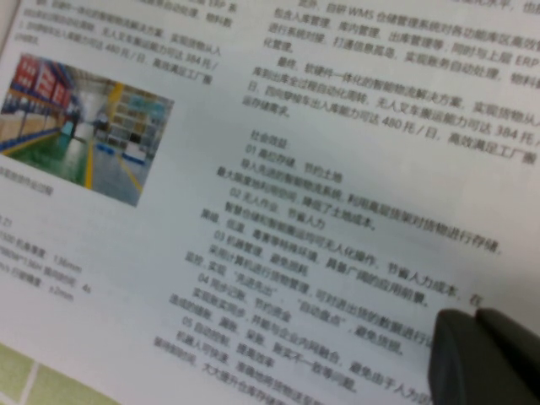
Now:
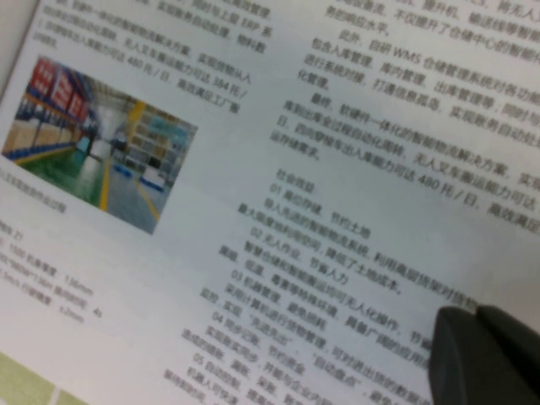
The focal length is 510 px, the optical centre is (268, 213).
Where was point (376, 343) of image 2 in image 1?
[357, 280]
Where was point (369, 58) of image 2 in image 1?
[328, 20]
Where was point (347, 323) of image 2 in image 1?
[327, 265]
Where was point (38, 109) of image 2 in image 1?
[23, 101]
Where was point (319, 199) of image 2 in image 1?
[292, 153]
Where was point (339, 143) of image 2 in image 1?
[307, 98]
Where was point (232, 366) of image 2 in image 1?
[220, 324]
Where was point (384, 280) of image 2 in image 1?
[358, 219]
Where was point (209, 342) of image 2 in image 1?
[197, 303]
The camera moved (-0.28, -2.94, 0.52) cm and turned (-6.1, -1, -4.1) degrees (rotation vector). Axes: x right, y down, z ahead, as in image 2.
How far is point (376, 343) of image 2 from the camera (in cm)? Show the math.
In image 1: (357, 280)
Lens distortion: small
With the camera's turn undone = (357, 280) rotated by (6.1, 1, 4.1) degrees = (362, 232)
Disparity in y = 232 - 343 = -111 px
Pixels from centre = 232 - 213 = 19 px
Depth = (focal length * move down - pixels from centre * move ahead) / disparity = (510 * (-2.94) - 19 * 0.52) / (-111) = (-1499.4 - 9.88) / (-111) = -1509.28 / (-111) = 13.6 cm
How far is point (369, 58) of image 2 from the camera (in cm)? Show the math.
In image 1: (328, 20)
Lens distortion: small
With the camera's turn undone = (328, 20) rotated by (6.1, 1, 4.1) degrees = (356, -40)
Disparity in y = -40 - 58 = -98 px
Pixels from centre = -40 - 213 = -253 px
Depth = (focal length * move down - pixels from centre * move ahead) / disparity = (510 * (-2.94) - (-253) * 0.52) / (-98) = (-1499.4 - (-131.56)) / (-98) = -1367.84 / (-98) = 14.0 cm
